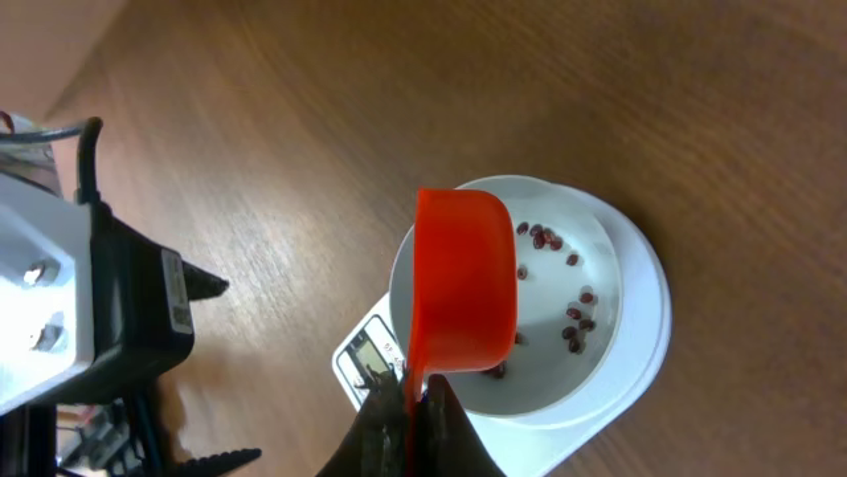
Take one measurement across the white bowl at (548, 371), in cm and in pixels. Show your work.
Physical size ~ 11.1 cm
Edge pixels: (529, 412), (544, 182)
Size in the image = sqrt((544 - 529)**2 + (412 - 182)**2) = 230 px
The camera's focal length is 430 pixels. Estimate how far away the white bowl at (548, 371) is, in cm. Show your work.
Distance = focal length * physical size / size in the image = 430 * 11.1 / 230 = 20.8 cm
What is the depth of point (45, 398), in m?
0.12
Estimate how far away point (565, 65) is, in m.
0.32
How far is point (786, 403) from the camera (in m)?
0.22
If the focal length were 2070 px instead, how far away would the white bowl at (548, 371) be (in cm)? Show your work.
Distance = focal length * physical size / size in the image = 2070 * 11.1 / 230 = 99.9 cm
